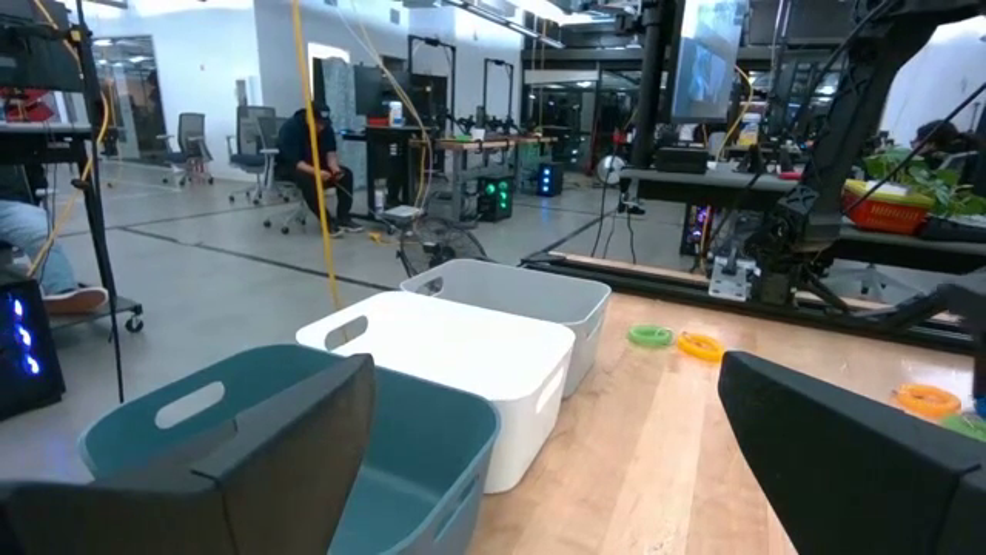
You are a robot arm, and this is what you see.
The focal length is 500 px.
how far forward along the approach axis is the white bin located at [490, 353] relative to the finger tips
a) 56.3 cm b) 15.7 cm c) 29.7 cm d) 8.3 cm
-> c) 29.7 cm
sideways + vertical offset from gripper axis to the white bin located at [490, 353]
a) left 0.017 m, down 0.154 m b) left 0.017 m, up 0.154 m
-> a) left 0.017 m, down 0.154 m
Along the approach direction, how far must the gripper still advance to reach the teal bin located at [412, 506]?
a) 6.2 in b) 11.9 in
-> a) 6.2 in
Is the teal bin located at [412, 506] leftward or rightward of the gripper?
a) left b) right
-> a) left
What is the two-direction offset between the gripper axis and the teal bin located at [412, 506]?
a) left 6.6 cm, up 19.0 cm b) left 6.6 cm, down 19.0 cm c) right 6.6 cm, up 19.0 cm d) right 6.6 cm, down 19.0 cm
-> b) left 6.6 cm, down 19.0 cm
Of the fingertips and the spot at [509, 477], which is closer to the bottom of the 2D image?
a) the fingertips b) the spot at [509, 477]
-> b) the spot at [509, 477]
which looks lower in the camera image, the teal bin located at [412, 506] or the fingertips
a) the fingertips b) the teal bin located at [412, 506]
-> b) the teal bin located at [412, 506]
